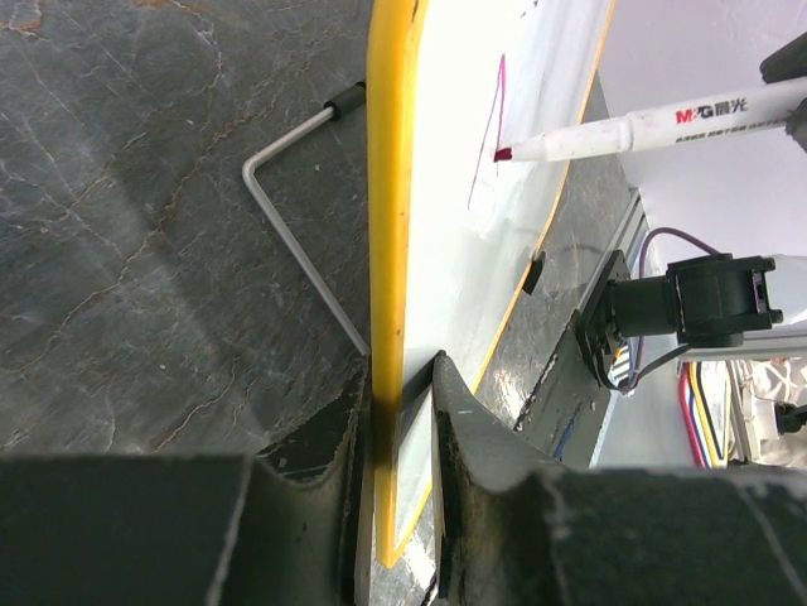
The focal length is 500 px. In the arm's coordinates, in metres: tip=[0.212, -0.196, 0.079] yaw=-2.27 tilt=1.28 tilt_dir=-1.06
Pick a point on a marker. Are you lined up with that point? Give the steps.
Marker: at (760, 107)
Spot straight below the gripper: (261, 383)
Offset right in the image ≈ 0.014 m
Offset up in the image ≈ 0.053 m
Image right, in the arm's axes = (cos(yaw), sin(yaw)) = (cos(-2.27), sin(-2.27)) = (-0.644, -0.765)
Image up, in the arm's axes = (-sin(yaw), cos(yaw)) = (0.765, -0.644)
Move = offset right × image right + offset up × image up = 0.014 × (-0.644, -0.765) + 0.053 × (0.765, -0.644) = (0.032, -0.045) m
Goal = tip + move = (0.212, -0.196) + (0.032, -0.045) = (0.244, -0.241) m
Distance to move = √(0.032² + (-0.045)²) = 0.055 m
Lined up (within 0.02 m)? 0.055 ≥ 0.02, so no
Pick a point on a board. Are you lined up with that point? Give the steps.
Board: at (469, 76)
Spot straight below the gripper: (261, 383)
Offset right in the image ≈ -0.047 m (measured in the arm's xy plane; from this camera angle, the point appears right of the landing spot)
Offset up in the image ≈ 0.044 m
Image right, in the arm's axes = (cos(yaw), sin(yaw)) = (cos(-2.27), sin(-2.27)) = (-0.644, -0.765)
Image up, in the arm's axes = (-sin(yaw), cos(yaw)) = (0.765, -0.644)
Move = offset right × image right + offset up × image up = -0.047 × (-0.644, -0.765) + 0.044 × (0.765, -0.644) = (0.064, 0.008) m
Goal = tip + move = (0.212, -0.196) + (0.064, 0.008) = (0.276, -0.188) m
Distance to move = √(0.064² + 0.008²) = 0.064 m
Lined up (within 0.02 m)? 0.064 ≥ 0.02, so no
